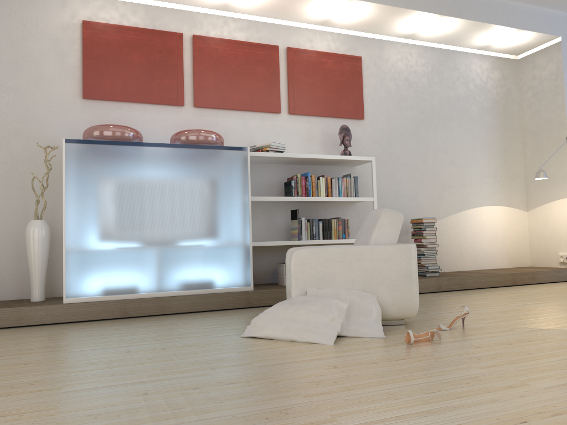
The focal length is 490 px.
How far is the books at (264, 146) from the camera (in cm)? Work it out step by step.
Endpoints: (249, 146), (285, 145)
True size ≈ 38.9 cm
Apparent size = √((285 - 249)² + (146 - 145)²) = 36 px
Distance from the camera = focal length · true size / apparent size = 490 · 38.9 / 36 = 529.5 cm
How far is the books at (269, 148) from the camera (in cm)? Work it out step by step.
Endpoints: (249, 147), (285, 148)
True size ≈ 39.1 cm
Apparent size = √((285 - 249)² + (148 - 147)²) = 36 px
Distance from the camera = focal length · true size / apparent size = 490 · 39.1 / 36 = 532.2 cm
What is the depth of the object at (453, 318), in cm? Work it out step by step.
Endpoints: (440, 330), (466, 306)
True size ≈ 23.9 cm
Apparent size = √((466 - 440)² + (330 - 306)²) = 35 px
Distance from the camera = focal length · true size / apparent size = 490 · 23.9 / 35 = 334.6 cm
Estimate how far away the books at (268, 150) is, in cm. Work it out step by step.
Endpoints: (252, 150), (285, 151)
True size ≈ 35.7 cm
Apparent size = √((285 - 252)² + (151 - 150)²) = 33 px
Distance from the camera = focal length · true size / apparent size = 490 · 35.7 / 33 = 530.1 cm
